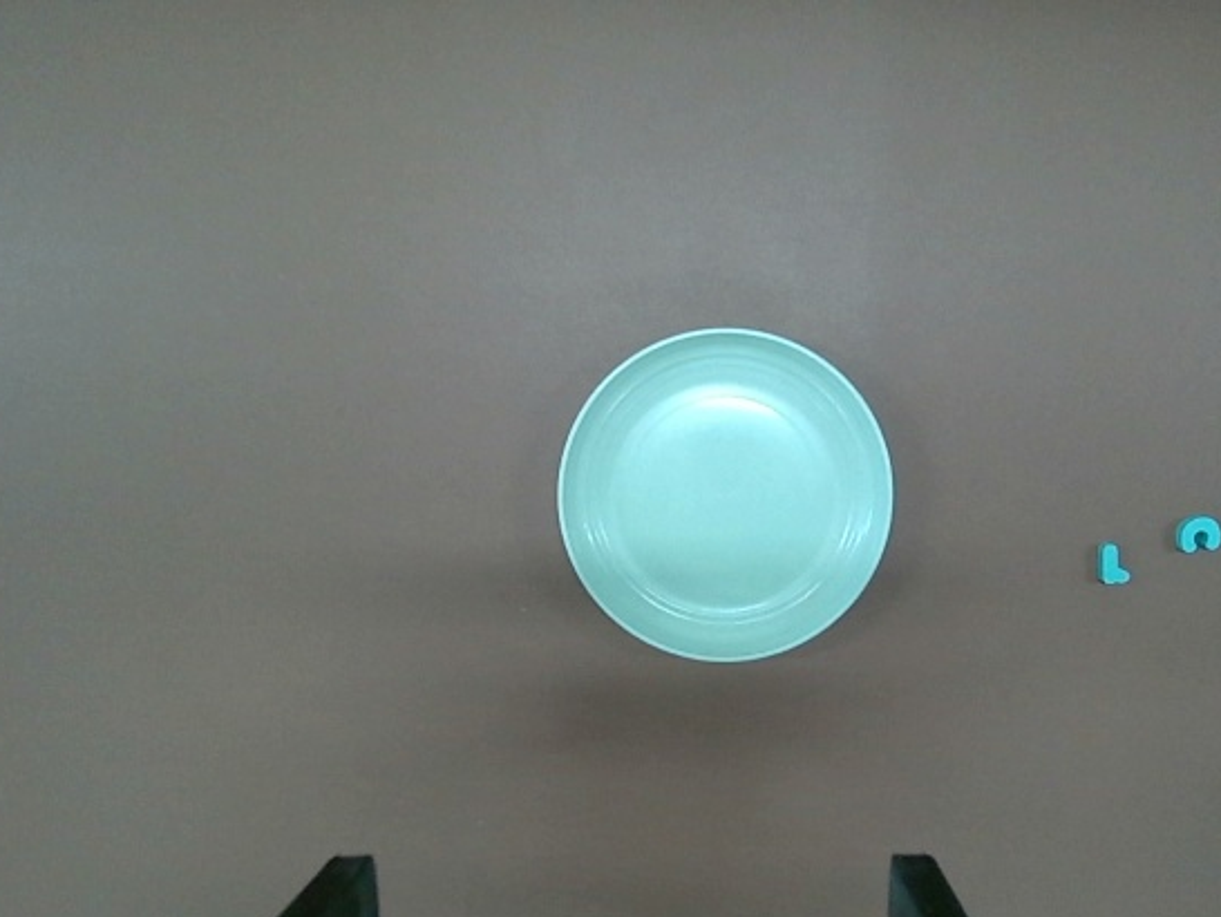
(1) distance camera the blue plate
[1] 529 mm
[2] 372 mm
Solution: [1]
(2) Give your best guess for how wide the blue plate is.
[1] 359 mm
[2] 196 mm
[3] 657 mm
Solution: [2]
